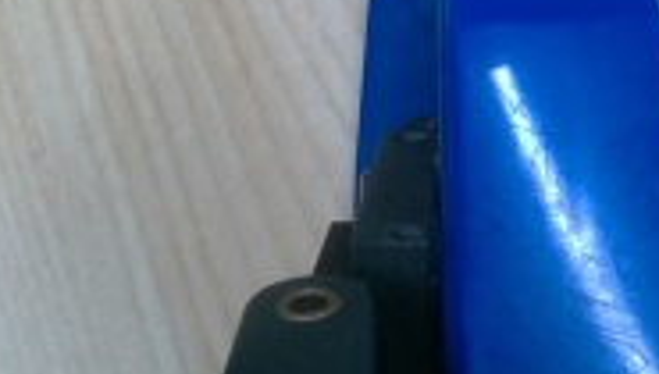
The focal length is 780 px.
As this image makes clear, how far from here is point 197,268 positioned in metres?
0.13

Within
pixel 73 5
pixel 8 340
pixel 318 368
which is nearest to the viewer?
pixel 318 368

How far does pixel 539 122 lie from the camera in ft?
0.26

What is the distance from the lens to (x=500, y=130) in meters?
0.08

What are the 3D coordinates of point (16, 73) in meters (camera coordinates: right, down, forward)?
(-0.056, -0.021, 0.154)

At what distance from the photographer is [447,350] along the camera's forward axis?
72 millimetres

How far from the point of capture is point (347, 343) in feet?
0.22

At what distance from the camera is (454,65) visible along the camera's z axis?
0.09 m

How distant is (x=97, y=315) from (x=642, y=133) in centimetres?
9.3

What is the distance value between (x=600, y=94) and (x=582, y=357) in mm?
29

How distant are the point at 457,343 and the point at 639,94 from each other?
0.03 m

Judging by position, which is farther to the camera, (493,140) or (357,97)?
(357,97)

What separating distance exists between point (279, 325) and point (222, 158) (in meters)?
0.07

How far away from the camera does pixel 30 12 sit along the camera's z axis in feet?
0.52

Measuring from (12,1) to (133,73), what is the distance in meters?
0.03

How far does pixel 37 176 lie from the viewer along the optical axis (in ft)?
0.48

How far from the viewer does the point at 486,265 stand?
0.239 ft

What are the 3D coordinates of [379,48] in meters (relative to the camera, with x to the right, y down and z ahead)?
(0.009, -0.023, 0.128)

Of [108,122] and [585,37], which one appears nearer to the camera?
[585,37]

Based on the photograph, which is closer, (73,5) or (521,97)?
(521,97)

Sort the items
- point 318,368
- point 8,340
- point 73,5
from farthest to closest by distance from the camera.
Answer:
point 73,5
point 8,340
point 318,368

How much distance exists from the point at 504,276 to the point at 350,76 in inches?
2.97

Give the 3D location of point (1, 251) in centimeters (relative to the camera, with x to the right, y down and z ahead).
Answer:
(-5.2, 1.0, 14.1)
